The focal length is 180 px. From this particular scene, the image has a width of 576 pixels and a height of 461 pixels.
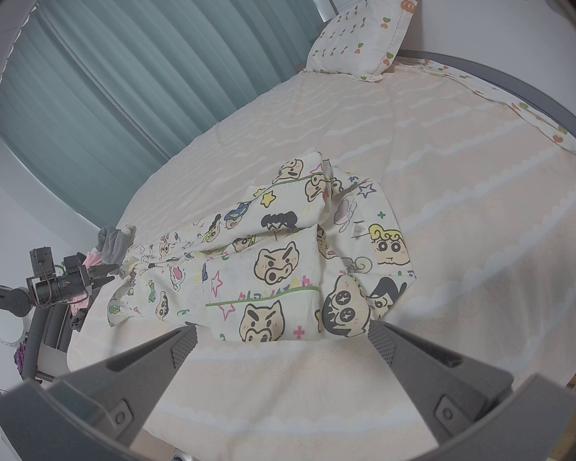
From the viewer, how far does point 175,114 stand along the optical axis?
118.4 centimetres

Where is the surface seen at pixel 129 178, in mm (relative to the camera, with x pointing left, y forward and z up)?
(1600, 1442, 550)

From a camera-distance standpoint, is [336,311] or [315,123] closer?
[336,311]

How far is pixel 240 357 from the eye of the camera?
16.5cm

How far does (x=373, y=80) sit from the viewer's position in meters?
0.42

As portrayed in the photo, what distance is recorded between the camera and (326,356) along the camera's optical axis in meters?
0.14

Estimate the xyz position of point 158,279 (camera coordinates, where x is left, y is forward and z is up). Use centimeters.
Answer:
(23.6, 28.0, -8.8)

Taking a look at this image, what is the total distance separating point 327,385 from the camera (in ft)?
0.40

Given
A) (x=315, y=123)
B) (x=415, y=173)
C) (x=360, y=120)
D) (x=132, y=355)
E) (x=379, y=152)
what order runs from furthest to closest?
(x=315, y=123)
(x=360, y=120)
(x=379, y=152)
(x=415, y=173)
(x=132, y=355)

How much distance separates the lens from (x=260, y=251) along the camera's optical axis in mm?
189

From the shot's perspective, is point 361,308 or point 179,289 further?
point 179,289

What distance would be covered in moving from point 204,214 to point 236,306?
0.26m

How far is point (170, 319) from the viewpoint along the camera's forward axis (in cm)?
21.2

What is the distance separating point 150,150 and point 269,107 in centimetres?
137.2

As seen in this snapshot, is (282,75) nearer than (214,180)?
No

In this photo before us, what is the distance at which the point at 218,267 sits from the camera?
199 mm

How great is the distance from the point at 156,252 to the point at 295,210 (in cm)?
32.9

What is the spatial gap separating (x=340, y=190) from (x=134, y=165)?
6.611 feet

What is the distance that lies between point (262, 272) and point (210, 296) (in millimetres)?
71

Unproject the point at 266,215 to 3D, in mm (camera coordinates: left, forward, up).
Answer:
(26, 224, 19)

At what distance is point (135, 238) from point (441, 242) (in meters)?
0.85

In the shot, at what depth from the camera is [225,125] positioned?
2.831 feet

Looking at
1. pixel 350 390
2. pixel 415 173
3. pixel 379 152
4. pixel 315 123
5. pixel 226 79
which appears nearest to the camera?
pixel 350 390
